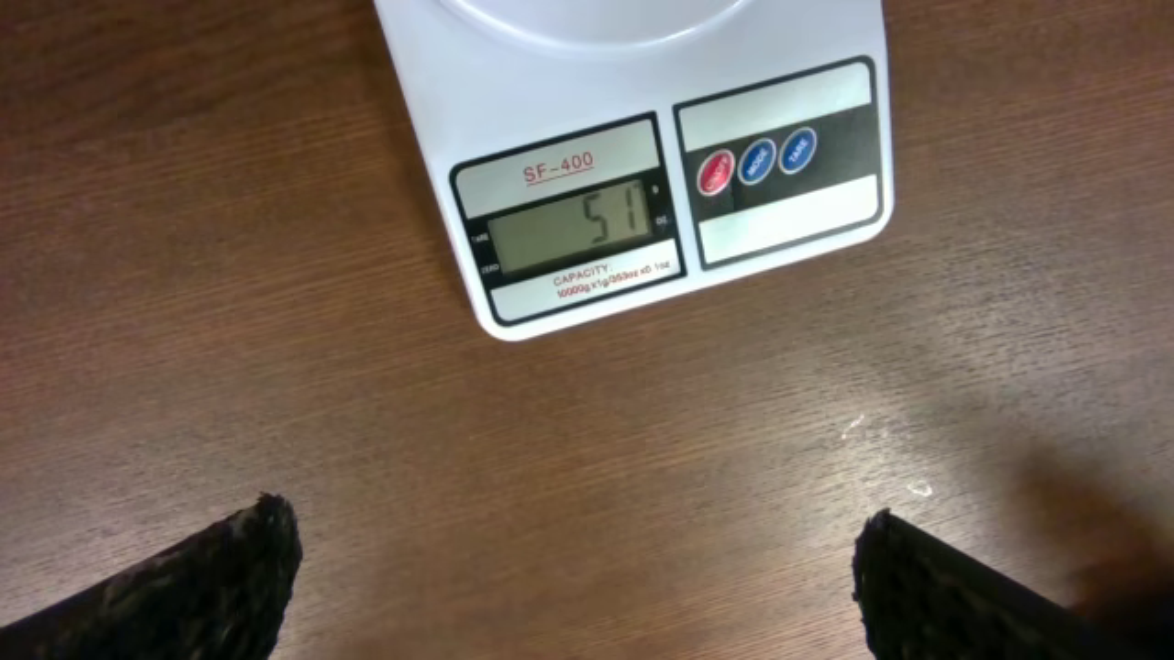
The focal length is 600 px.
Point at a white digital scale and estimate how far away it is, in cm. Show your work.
Position in the image: (653, 134)
Edges: (428, 170), (892, 170)
Size in the image = 892 - 428 = 464 px
Real size ≈ 15.6 cm
Depth = focal length · real size / size in the image = 600 · 15.6 / 464 = 20.2 cm
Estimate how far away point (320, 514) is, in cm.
22.8
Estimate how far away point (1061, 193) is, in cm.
23.1
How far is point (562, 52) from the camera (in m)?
0.178
